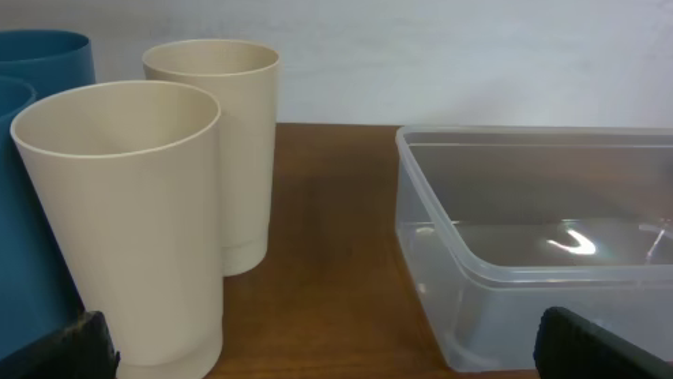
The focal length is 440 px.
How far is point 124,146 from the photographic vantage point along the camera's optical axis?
0.250 meters

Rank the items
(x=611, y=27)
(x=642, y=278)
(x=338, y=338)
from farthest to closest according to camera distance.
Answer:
(x=611, y=27) > (x=338, y=338) > (x=642, y=278)

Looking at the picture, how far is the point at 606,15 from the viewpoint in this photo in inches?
23.19

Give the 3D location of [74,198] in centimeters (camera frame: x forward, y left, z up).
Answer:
(17.8, 10.7, -0.4)

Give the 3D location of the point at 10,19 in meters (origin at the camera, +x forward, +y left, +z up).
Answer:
(0.524, 0.400, 0.208)

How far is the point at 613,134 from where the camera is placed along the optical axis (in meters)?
0.408

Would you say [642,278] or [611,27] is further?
[611,27]

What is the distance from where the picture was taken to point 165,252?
8.02 inches

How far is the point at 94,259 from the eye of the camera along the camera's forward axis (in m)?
0.198

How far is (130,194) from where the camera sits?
0.584 ft

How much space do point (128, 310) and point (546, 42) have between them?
0.607m

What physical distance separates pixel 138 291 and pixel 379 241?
0.235m

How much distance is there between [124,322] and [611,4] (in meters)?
0.671

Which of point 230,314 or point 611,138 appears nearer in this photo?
point 230,314

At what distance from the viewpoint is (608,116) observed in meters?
0.670

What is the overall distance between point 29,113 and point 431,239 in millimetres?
231

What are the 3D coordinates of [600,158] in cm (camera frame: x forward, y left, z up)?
(41.6, -24.7, 2.9)

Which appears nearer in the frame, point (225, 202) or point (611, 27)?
point (225, 202)

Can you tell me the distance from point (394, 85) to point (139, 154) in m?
0.489

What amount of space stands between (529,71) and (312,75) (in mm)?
305

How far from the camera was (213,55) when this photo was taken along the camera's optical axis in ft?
1.073

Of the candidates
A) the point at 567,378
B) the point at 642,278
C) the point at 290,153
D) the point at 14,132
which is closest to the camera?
the point at 567,378

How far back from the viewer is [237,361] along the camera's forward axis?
286 millimetres
